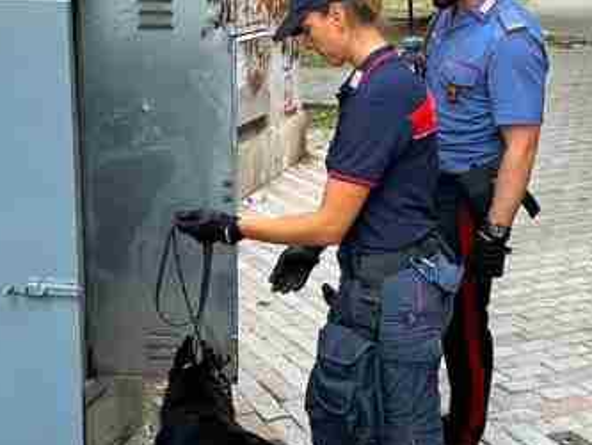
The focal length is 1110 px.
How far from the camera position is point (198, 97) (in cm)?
376

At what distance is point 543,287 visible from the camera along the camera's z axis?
6.53 m

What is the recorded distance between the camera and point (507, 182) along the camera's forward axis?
3.63m

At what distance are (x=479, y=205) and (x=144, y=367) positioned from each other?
134 cm

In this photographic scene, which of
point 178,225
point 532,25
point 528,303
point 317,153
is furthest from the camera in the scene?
point 317,153

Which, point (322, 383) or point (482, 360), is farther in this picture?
point (482, 360)

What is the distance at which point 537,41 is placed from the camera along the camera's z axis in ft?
12.0

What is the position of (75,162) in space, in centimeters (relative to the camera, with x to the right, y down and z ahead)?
(-59, -16, 296)

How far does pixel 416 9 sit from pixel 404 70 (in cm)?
2500

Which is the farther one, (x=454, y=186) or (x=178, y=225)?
(x=454, y=186)

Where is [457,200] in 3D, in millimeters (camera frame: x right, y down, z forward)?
(549, -75, 3780)

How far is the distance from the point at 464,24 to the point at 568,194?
214 inches

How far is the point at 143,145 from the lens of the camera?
12.7ft

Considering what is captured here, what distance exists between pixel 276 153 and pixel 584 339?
403cm

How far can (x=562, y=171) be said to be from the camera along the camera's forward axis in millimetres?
9708

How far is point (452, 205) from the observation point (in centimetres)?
378

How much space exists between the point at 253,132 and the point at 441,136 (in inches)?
199

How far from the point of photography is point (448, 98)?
3.77 meters

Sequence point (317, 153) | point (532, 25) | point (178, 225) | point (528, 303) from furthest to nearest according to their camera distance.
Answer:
1. point (317, 153)
2. point (528, 303)
3. point (532, 25)
4. point (178, 225)

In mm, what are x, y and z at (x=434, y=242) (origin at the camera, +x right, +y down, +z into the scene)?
(376, 56, 3018)

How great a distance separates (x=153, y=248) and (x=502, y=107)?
1.30 m

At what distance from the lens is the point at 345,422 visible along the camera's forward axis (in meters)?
3.09
